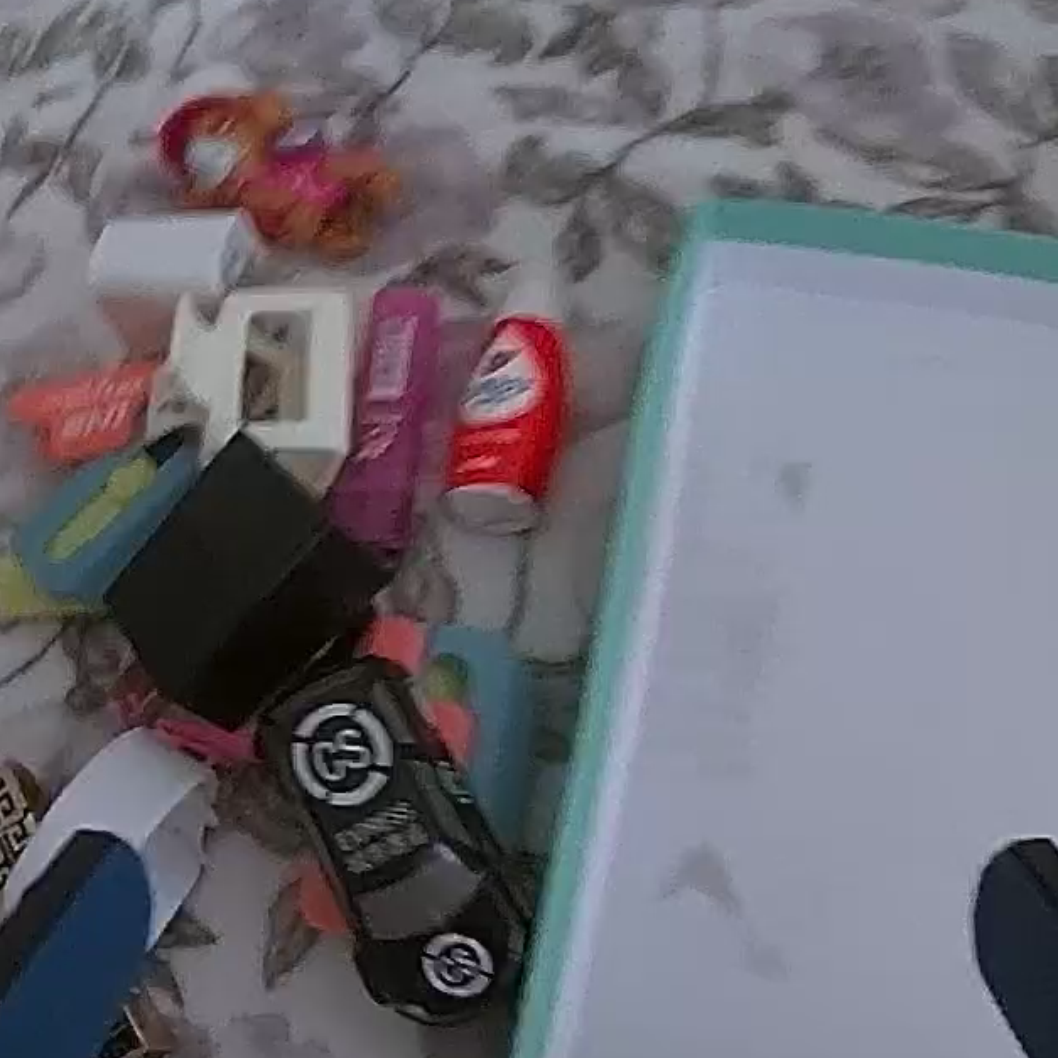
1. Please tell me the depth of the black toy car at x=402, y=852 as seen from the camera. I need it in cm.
Close to 17.5 centimeters.
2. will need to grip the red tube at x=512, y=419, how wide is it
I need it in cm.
2.6 centimeters
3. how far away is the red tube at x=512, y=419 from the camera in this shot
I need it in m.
Its depth is about 0.245 meters.
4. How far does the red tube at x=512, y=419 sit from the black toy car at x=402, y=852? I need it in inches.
4.3 inches
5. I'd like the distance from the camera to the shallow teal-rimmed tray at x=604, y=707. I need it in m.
Looks like 0.207 meters.
